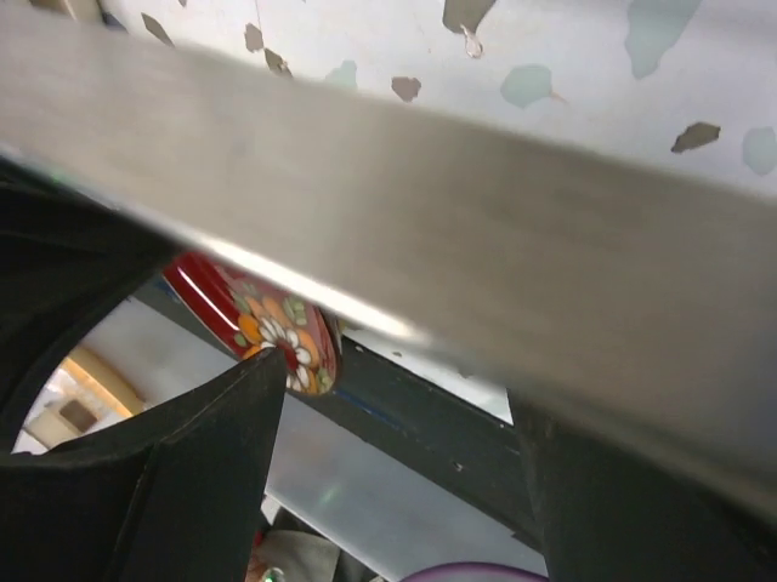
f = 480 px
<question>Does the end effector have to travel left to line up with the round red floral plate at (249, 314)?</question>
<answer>yes</answer>
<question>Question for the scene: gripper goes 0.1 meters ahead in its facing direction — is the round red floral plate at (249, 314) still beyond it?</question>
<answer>no</answer>
